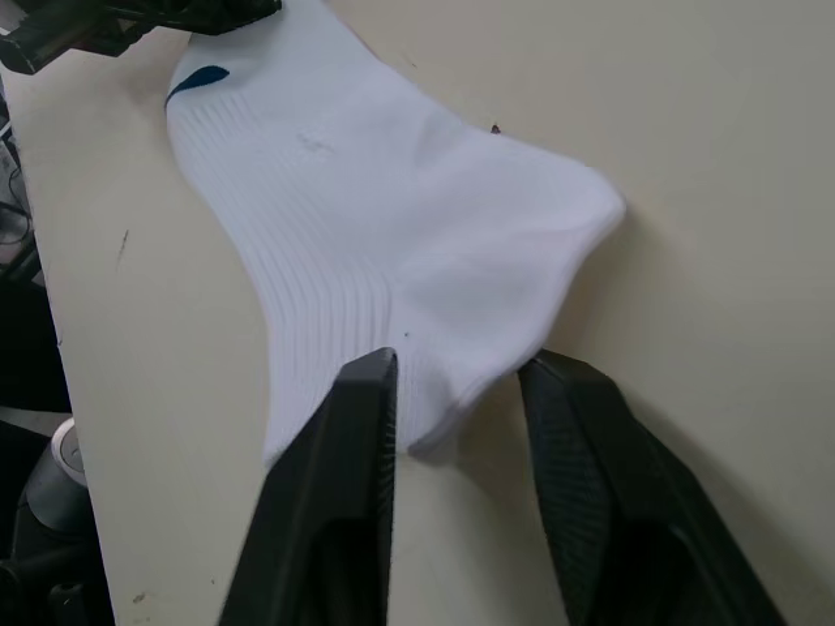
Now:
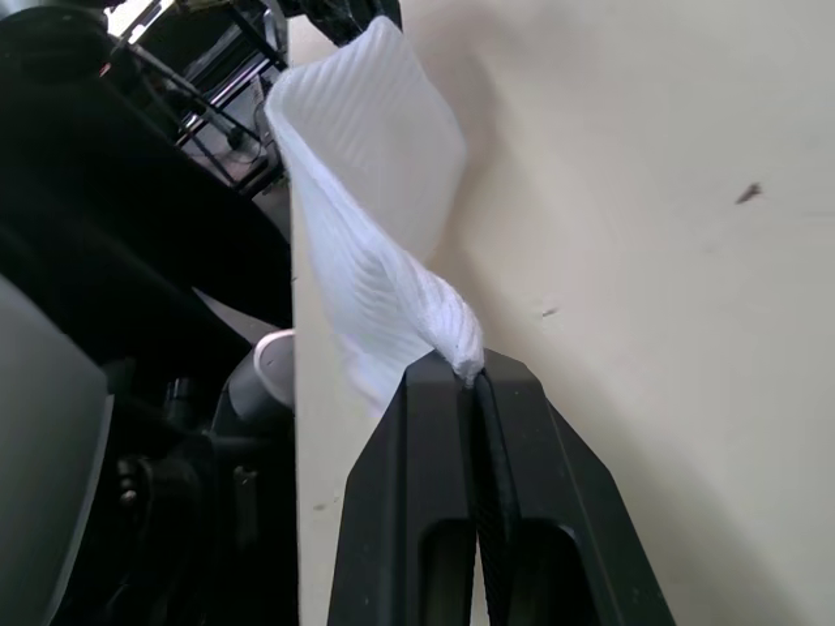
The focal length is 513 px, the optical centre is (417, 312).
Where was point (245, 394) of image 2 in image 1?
[51, 498]
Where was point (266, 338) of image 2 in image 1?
[63, 426]
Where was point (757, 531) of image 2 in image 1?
hidden
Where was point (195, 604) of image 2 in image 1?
out of view
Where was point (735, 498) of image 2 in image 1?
hidden
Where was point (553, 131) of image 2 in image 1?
[303, 112]
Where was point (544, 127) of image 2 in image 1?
[294, 111]
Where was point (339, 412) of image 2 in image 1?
[138, 471]
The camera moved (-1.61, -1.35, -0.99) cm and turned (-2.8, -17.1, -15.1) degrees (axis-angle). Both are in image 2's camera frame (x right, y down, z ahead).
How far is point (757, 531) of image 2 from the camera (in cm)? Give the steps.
Same point in image 1: hidden, so can't triangulate
Estimated depth ≈ 10.0 cm
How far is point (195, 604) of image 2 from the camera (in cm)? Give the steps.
Same point in image 1: out of view, so can't triangulate
Estimated depth ≈ 25.8 cm
